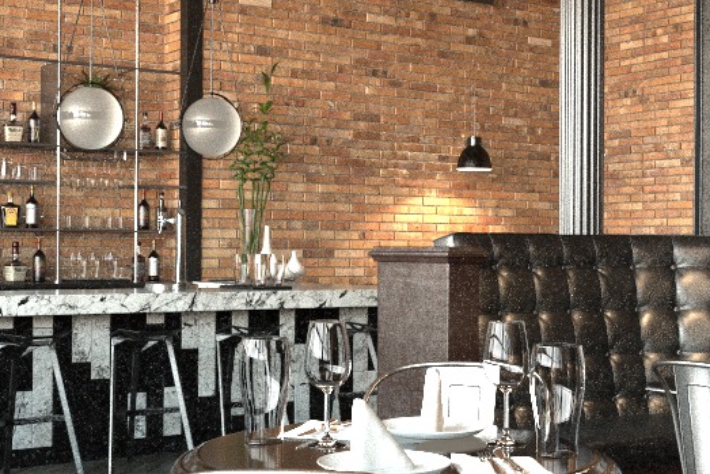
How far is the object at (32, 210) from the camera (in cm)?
821.5
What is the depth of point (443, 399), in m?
2.454
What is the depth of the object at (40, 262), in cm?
823.4
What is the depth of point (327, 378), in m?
2.318
